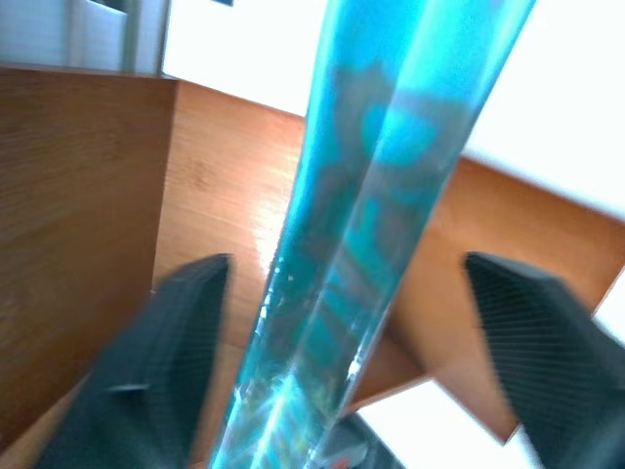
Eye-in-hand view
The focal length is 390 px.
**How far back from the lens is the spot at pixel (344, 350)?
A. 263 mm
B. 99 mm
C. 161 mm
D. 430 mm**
B. 99 mm

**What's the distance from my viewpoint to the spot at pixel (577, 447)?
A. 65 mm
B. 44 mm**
A. 65 mm

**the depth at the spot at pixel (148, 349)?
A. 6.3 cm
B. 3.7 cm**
A. 6.3 cm

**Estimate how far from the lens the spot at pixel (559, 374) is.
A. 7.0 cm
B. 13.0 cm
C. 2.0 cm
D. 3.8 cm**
A. 7.0 cm

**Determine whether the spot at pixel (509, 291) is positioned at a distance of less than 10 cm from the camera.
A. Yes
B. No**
A. Yes

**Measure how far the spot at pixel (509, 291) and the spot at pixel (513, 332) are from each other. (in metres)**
0.009 m

